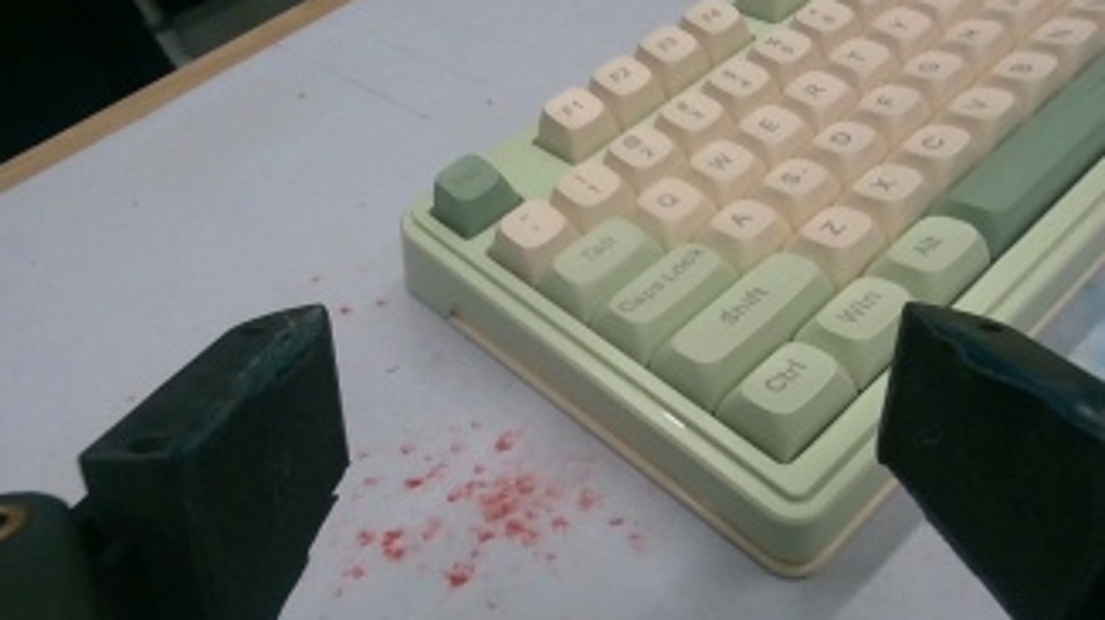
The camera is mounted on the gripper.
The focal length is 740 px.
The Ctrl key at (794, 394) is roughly 0.02 metres across.
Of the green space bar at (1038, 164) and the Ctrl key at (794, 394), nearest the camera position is the Ctrl key.
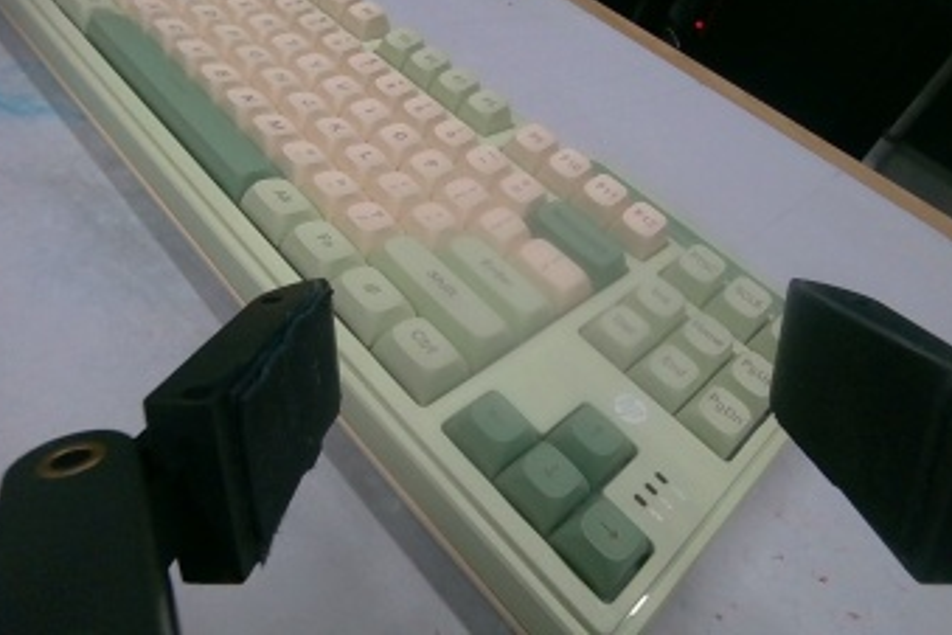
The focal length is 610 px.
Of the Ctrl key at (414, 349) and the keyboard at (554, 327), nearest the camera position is the Ctrl key.
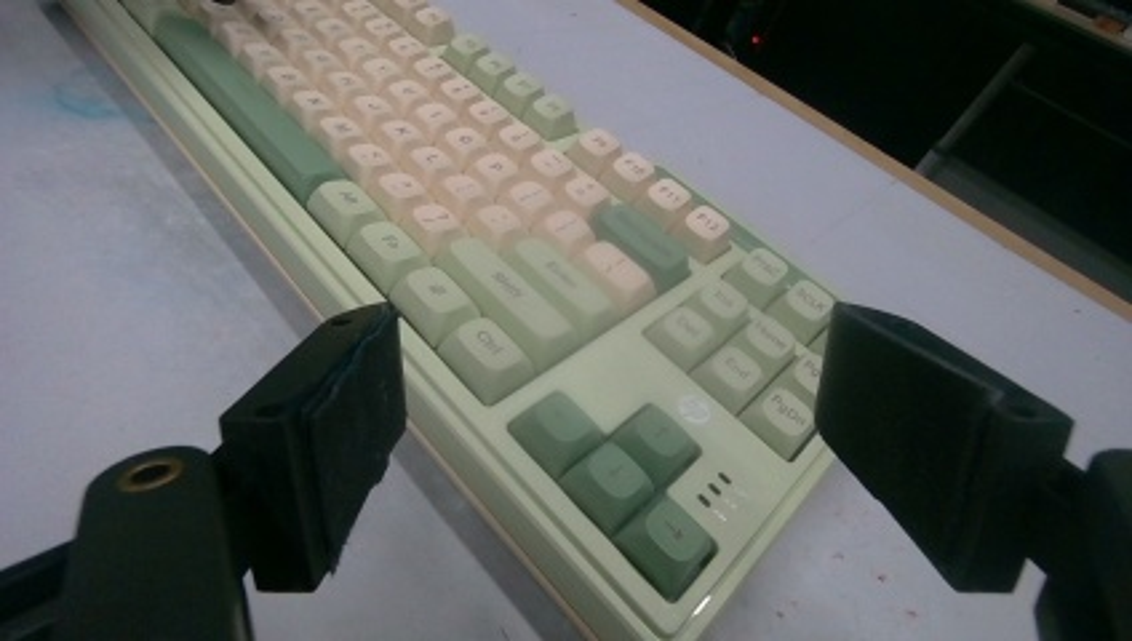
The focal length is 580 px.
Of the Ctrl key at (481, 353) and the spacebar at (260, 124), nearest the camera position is the Ctrl key.
